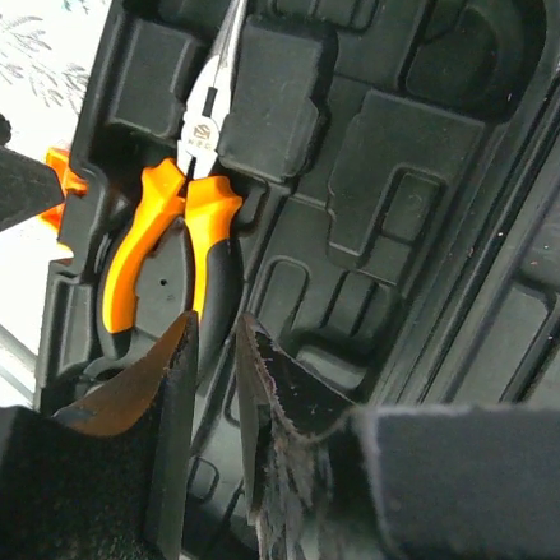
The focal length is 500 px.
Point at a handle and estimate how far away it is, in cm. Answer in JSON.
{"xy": [161, 204], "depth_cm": 19.3}
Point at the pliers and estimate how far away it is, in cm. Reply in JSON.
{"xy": [209, 204], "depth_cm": 18.6}
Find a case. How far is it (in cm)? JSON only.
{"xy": [425, 171], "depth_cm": 15.5}
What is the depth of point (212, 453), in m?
0.23
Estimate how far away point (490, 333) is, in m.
0.16
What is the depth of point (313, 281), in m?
0.20
